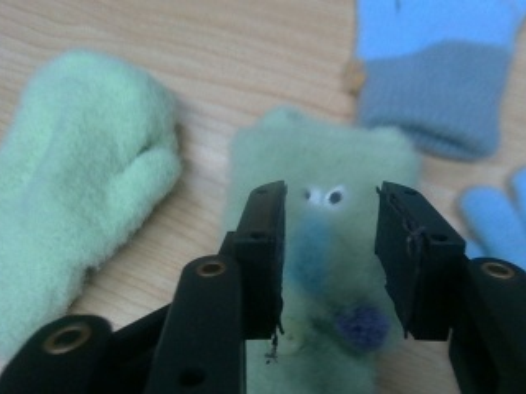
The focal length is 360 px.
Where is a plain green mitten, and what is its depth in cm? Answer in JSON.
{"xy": [56, 238], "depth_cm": 12.5}
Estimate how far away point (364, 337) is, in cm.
9.1
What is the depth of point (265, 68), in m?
0.178
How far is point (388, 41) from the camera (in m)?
0.172
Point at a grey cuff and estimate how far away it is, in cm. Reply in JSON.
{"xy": [434, 74], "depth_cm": 15.5}
